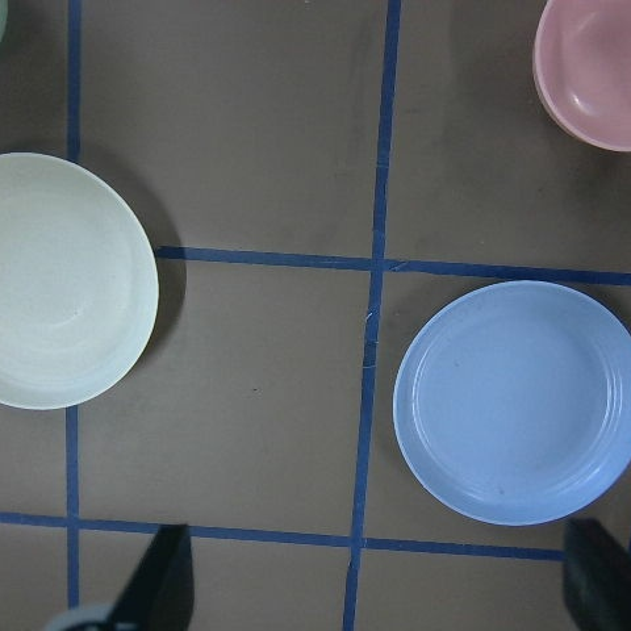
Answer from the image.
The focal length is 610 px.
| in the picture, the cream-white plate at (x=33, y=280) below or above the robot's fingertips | above |
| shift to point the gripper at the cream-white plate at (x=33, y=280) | 25.1 cm to the left and 5.3 cm up |
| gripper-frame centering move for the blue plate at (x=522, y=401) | 14.4 cm to the right and 4.7 cm down |
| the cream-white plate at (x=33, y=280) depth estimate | 48.7 cm |
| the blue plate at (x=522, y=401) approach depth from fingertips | 33.9 cm |
